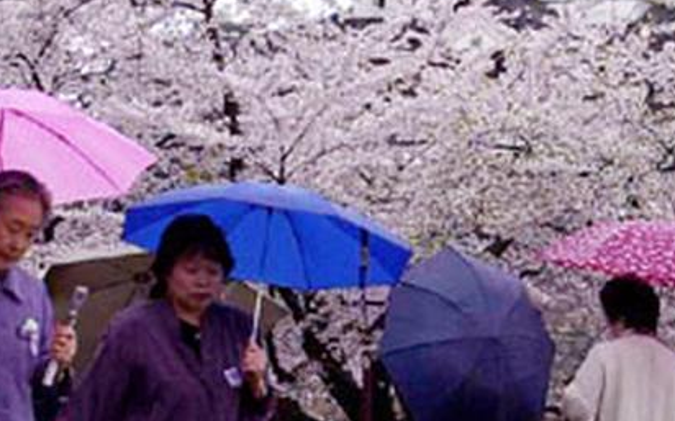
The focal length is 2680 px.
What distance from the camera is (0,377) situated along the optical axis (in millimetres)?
7332

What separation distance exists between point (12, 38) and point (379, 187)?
3350mm

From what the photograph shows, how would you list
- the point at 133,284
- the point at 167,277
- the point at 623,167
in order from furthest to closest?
the point at 623,167
the point at 133,284
the point at 167,277

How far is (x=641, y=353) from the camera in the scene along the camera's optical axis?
9382mm

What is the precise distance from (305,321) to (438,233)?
128cm

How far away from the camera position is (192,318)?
310 inches

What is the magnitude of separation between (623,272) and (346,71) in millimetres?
12304

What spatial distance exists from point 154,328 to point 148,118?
520 inches

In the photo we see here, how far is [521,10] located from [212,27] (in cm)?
1003

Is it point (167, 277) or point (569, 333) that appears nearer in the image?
point (167, 277)

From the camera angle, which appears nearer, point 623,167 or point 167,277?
point 167,277

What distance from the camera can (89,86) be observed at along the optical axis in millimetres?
22873

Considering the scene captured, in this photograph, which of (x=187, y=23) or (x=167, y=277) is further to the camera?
(x=187, y=23)

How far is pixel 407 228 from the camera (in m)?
21.5

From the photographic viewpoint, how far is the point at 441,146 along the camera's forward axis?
70.2 feet

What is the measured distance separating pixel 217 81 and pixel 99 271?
6643mm

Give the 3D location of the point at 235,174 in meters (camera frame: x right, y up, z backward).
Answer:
(-0.83, 0.29, -21.71)

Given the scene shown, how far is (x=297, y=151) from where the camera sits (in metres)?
21.2

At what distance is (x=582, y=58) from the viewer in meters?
22.8

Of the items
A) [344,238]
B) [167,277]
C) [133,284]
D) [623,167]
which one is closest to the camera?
[167,277]

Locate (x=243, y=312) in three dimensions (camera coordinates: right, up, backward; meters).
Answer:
(-0.28, -0.30, -8.06)

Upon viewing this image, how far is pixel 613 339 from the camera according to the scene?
9407 millimetres

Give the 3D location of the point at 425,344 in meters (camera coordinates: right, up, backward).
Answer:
(0.28, -0.43, -8.51)
